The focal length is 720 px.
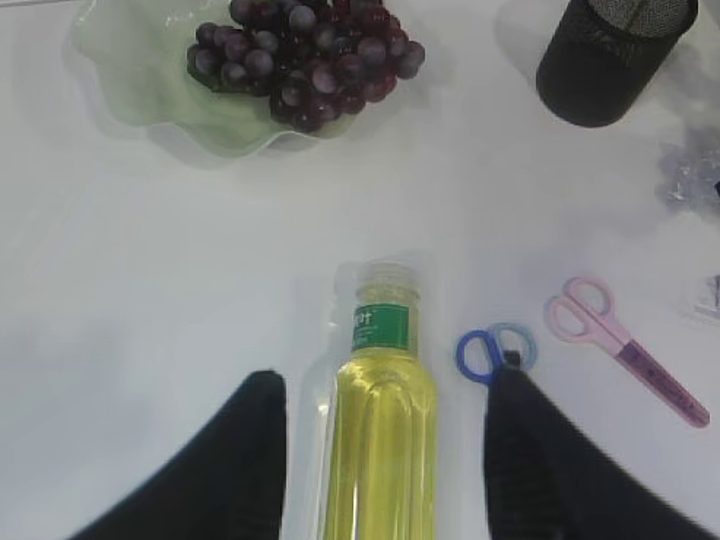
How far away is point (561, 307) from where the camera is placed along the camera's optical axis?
494mm

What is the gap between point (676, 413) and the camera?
472mm

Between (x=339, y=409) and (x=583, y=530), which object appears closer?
(x=583, y=530)

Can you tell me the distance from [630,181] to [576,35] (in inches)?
4.72

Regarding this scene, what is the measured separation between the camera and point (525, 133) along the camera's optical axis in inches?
21.66

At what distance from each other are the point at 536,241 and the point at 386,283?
0.137 metres

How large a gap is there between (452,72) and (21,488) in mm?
415

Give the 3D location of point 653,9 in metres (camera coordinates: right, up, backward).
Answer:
(0.216, 0.192, -0.518)

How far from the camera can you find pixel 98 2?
50.5 cm

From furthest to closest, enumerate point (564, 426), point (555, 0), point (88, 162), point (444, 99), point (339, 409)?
point (555, 0)
point (444, 99)
point (88, 162)
point (339, 409)
point (564, 426)

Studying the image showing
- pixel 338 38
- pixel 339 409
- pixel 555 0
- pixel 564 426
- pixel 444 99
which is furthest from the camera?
pixel 555 0

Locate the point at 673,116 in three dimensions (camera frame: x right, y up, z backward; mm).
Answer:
(252, 124, -569)

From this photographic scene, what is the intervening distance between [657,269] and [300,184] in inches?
10.37

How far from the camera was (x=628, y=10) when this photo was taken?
0.533 m

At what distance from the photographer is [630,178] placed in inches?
21.31

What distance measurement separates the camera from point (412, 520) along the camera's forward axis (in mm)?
402

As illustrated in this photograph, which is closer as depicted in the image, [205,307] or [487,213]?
[205,307]

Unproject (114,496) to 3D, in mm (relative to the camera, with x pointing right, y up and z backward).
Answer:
(-141, -130, -428)

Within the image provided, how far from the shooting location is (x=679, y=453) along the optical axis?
0.462m

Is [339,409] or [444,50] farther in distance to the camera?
[444,50]

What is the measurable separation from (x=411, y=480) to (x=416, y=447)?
0.018 m

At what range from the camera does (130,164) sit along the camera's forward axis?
0.513 m

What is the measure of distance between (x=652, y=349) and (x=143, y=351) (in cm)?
33.4
